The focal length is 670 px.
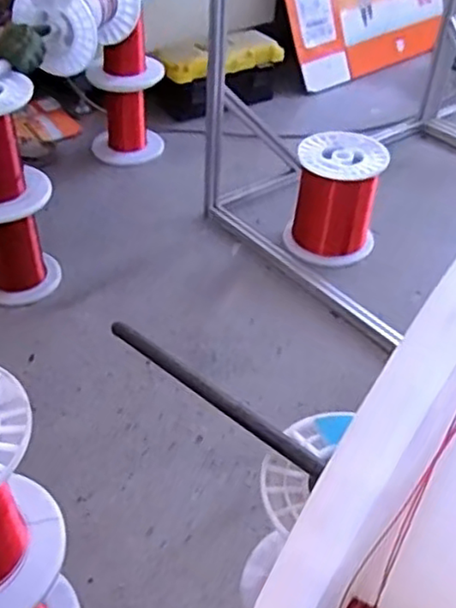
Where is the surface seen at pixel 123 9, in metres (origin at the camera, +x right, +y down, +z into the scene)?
(-0.246, -0.677, 1.534)

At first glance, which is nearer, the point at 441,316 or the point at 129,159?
the point at 441,316

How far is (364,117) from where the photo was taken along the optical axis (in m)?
2.353

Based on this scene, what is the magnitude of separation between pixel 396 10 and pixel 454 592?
2.490 meters

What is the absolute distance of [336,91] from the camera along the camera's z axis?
2.293 meters

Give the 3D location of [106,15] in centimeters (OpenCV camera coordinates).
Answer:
(-28.5, -66.7, 154.0)

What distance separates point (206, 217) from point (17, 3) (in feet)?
2.123

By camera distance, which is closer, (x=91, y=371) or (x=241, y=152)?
(x=91, y=371)

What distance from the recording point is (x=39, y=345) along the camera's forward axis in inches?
52.41

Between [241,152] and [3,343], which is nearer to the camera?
[3,343]

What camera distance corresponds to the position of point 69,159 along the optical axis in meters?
1.863

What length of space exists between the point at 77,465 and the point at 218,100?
34.38 inches

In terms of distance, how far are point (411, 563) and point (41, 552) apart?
2.041 ft

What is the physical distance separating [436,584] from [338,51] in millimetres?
2266

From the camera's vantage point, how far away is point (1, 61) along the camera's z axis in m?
1.232

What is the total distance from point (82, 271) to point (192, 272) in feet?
0.878

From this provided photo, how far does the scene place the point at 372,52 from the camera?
2379 millimetres

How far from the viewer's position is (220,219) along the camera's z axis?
1.679 meters

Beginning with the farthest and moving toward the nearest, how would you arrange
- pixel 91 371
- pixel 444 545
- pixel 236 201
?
1. pixel 236 201
2. pixel 91 371
3. pixel 444 545

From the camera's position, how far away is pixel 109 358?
1.296 m

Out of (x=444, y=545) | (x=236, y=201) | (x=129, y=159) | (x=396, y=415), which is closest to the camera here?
(x=396, y=415)

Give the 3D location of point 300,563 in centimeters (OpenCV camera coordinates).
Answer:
(1.9, 6.9, 17.9)

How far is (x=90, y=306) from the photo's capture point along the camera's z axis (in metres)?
1.428
